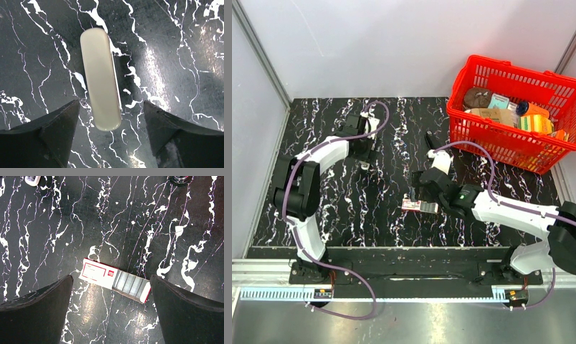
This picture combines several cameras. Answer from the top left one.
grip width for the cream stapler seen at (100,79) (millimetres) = 30
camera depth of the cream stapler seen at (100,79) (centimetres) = 13.4
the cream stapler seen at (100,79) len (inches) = 4.0
